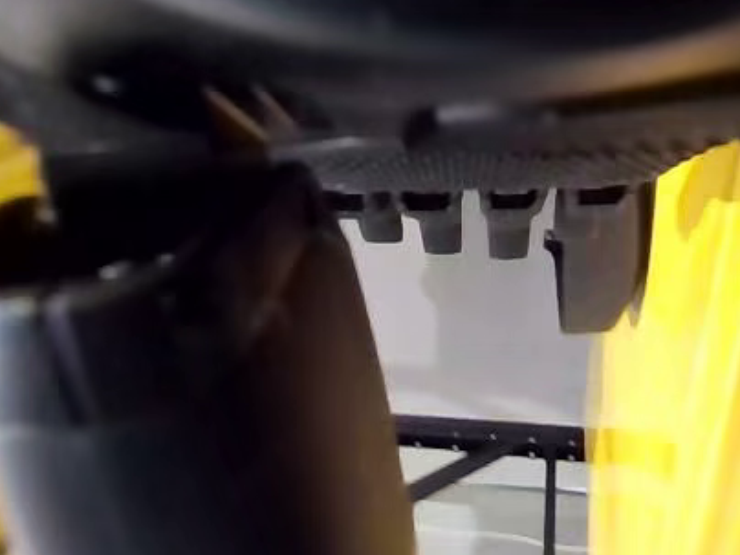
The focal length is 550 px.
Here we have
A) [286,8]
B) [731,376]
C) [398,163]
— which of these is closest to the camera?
[286,8]

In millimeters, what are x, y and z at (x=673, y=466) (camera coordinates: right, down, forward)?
(94, 59, 161)

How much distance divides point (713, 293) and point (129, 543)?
13.9 cm

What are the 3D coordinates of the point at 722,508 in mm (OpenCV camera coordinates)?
(98, 64, 143)

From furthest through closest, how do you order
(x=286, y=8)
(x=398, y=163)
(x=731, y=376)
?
(x=731, y=376) → (x=398, y=163) → (x=286, y=8)

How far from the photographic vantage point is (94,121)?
2.33 inches

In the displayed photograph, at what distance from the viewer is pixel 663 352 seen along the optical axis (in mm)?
192

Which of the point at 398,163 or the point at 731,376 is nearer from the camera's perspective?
the point at 398,163

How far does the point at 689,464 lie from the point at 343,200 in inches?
4.89

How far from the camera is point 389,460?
8.0cm

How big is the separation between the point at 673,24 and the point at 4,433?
7.3 centimetres

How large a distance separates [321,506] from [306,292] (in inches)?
0.99

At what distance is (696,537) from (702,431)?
0.122ft

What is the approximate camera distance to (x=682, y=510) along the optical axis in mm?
153

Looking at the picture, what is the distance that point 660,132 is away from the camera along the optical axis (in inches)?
2.35

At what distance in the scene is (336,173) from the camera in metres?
0.077

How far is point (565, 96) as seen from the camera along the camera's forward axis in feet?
0.177

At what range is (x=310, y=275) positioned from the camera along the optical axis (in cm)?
6.5

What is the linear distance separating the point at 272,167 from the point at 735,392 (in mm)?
126

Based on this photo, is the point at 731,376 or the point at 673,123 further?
the point at 731,376

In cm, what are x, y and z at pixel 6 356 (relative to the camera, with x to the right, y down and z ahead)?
(-3.3, 0.7, 5.3)

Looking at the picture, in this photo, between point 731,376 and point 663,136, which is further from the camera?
point 731,376

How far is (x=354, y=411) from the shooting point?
0.072 meters
